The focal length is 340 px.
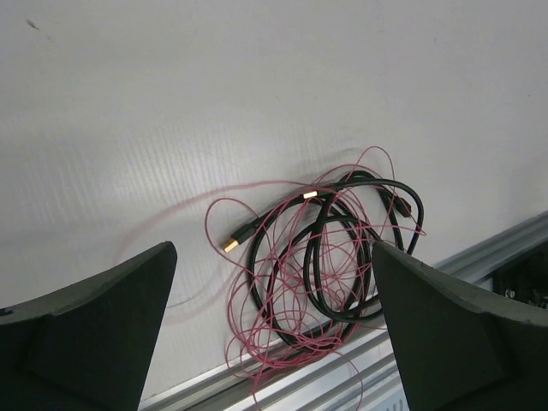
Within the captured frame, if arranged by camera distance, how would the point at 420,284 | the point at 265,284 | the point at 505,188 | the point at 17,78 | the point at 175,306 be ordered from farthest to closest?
the point at 505,188 > the point at 265,284 > the point at 175,306 > the point at 17,78 > the point at 420,284

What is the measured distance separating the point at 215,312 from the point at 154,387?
0.237 ft

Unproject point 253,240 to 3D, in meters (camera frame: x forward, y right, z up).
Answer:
(0.289, -0.019, -0.025)

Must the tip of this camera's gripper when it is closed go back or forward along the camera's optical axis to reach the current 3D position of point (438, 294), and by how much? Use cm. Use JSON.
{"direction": "back", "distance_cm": 6.1}

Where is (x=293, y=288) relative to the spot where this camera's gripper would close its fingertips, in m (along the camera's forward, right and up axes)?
(0.163, 0.018, -0.055)

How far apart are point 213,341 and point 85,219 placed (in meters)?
0.14

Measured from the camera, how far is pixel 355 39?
325 mm

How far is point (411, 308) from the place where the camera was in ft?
0.35

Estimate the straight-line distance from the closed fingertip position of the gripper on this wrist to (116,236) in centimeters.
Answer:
14.3

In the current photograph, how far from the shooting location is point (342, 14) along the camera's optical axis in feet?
1.04

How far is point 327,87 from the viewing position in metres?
0.31

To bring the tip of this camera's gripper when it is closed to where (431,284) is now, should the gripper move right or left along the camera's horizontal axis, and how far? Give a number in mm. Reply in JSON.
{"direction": "right", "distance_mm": 45}

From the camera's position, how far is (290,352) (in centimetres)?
31.7

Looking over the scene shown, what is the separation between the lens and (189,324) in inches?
10.60

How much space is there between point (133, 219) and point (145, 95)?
9.0 centimetres

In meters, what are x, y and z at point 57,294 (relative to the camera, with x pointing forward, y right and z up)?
(0.089, -0.058, -0.022)

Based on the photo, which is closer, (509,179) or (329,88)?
(329,88)

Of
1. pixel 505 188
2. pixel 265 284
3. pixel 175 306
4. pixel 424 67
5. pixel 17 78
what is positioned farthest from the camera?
pixel 505 188

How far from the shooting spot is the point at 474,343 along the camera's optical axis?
0.07 metres

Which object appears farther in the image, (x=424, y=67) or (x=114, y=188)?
(x=424, y=67)

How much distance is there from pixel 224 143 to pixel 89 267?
0.442 ft

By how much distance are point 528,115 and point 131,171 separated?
1.793 ft

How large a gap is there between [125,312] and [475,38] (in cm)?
49.4

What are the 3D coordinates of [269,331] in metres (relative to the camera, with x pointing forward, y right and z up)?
(0.282, -0.006, -0.102)

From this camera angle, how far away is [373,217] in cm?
35.5

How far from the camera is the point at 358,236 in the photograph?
1.128 ft

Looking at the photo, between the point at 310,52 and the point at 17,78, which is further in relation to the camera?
the point at 310,52
